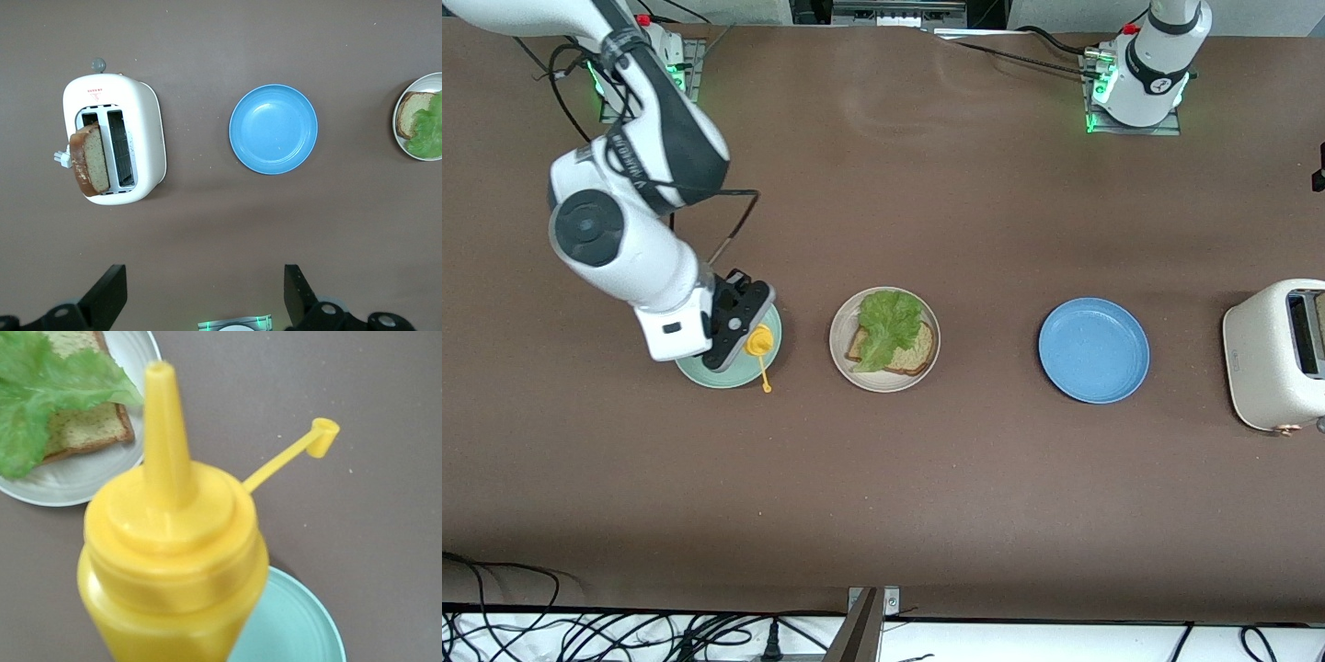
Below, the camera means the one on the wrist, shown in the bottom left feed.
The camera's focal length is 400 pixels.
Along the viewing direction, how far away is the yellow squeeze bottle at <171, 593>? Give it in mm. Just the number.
79

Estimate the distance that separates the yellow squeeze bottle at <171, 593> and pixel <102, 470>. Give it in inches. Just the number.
12.0

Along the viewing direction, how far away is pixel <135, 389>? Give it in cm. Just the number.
34.8

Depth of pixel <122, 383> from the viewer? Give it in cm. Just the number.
34.3

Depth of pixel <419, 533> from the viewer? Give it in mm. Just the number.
346

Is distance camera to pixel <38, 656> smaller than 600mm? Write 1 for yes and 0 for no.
1

